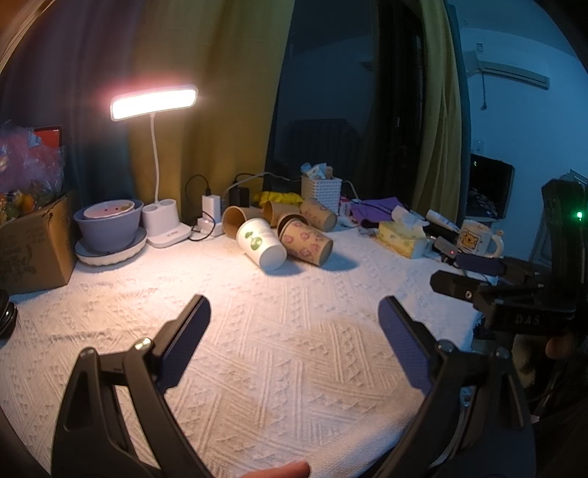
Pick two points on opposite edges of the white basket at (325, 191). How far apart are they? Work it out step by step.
Actual span ≈ 12.1 cm
Edge pixels: (301, 191), (340, 196)
Span in the image = sqrt((340 - 301)^2 + (196 - 191)^2) = 39 px
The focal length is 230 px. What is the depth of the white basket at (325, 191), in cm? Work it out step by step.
Depth = focal length * actual span / span in the image = 230 * 12.1 / 39 = 71.4 cm
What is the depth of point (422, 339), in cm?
7.2
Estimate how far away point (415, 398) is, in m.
0.162
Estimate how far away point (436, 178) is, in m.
1.011
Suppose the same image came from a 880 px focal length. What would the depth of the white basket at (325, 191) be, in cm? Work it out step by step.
Depth = focal length * actual span / span in the image = 880 * 12.1 / 39 = 273.0 cm
